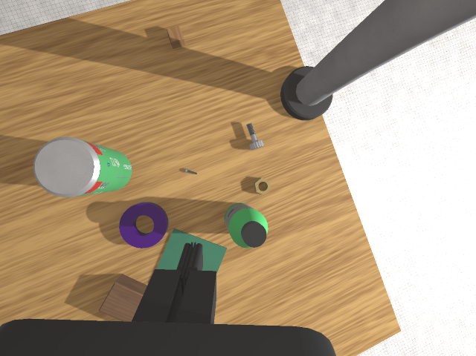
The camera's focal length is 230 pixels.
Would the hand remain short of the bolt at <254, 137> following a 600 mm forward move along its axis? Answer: No
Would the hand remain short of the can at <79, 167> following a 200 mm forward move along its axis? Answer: No
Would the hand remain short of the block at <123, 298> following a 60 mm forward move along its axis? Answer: Yes
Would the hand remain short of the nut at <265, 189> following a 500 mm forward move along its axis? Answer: No
